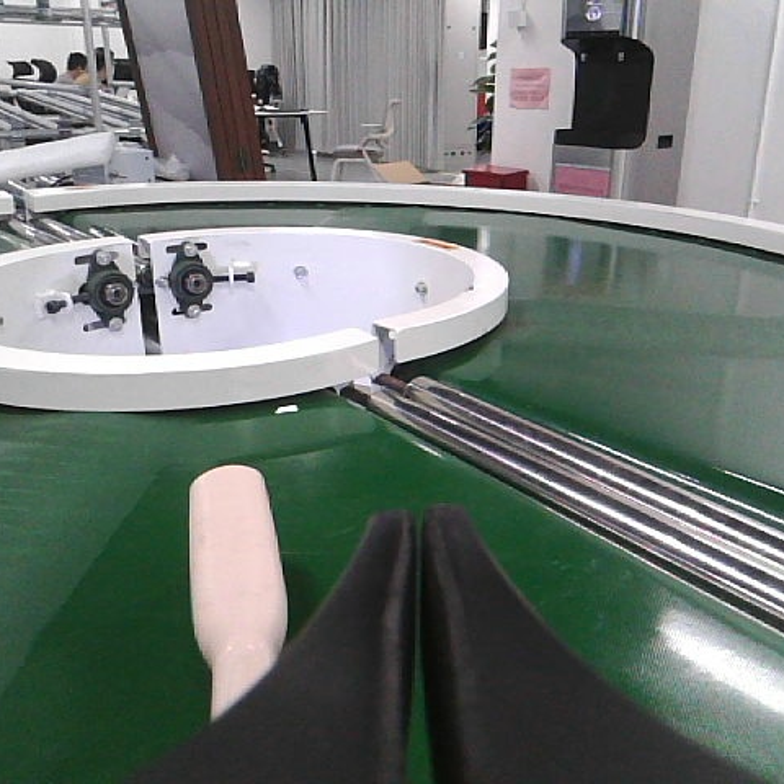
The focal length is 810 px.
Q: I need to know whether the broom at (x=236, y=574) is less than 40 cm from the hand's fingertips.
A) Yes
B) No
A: A
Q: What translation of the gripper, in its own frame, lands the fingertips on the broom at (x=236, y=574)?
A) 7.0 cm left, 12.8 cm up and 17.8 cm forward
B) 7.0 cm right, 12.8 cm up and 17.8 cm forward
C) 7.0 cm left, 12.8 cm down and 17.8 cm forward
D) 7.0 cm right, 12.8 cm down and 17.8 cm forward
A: C
